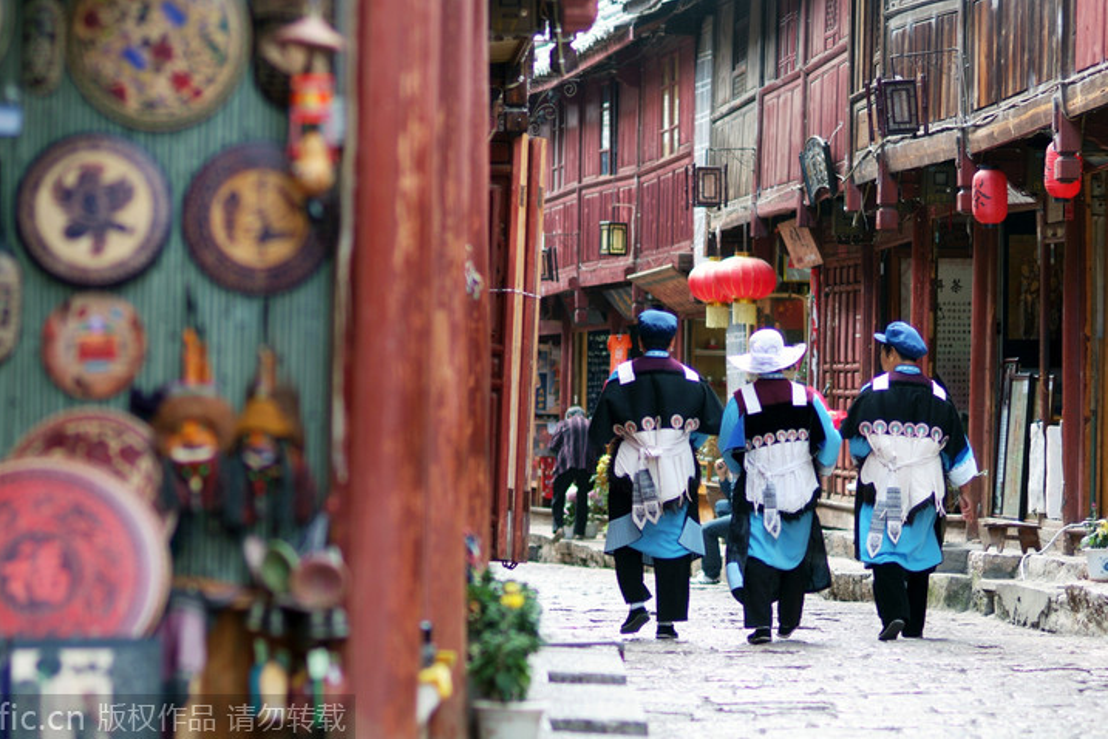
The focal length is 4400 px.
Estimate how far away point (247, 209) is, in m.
8.285
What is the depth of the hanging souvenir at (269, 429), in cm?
825.0
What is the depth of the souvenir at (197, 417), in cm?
824.0
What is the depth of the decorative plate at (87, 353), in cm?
830.0
